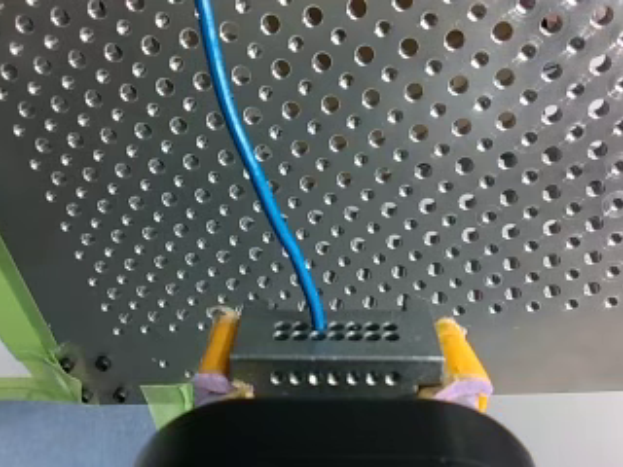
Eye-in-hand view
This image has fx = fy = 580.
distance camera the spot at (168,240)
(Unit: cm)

34.5 cm.

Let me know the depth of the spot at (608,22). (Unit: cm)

24.5 cm.

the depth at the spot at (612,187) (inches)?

11.1 in.

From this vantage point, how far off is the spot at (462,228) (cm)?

30.7 cm.

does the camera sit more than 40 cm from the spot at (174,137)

No.

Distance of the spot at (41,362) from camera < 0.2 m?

No.

